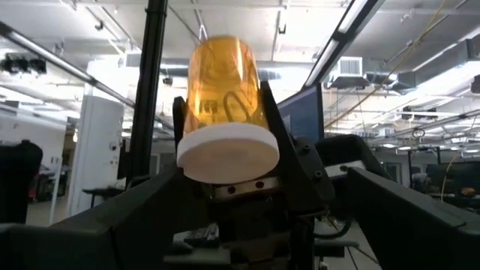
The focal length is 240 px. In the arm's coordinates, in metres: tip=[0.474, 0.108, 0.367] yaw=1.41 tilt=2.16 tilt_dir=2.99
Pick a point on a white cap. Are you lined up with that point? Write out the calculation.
White cap: at (227, 153)
Spot straight below the gripper: (266, 178)
Error right in the picture ≈ -0.017 m
Error up in the picture ≈ -0.014 m (measured parallel to the ground, though from here the point appears above the landing spot)
Picture right, in the arm's axes = (cos(yaw), sin(yaw)) = (cos(1.41), sin(1.41)) = (0.160, 0.987)
Picture up, in the arm's axes = (-sin(yaw), cos(yaw)) = (-0.987, 0.160)
Move = error right × picture right + error up × picture up = -0.017 × (0.160, 0.987) + (-0.014) × (-0.987, 0.160) = (0.011, -0.019) m
Target = tip + move = (0.474, 0.108) + (0.011, -0.019) = (0.485, 0.089) m
Distance to move = √(0.011² + (-0.019)²) = 0.022 m
Lined up (within 0.02 m)? 0.022 ≥ 0.02, so no
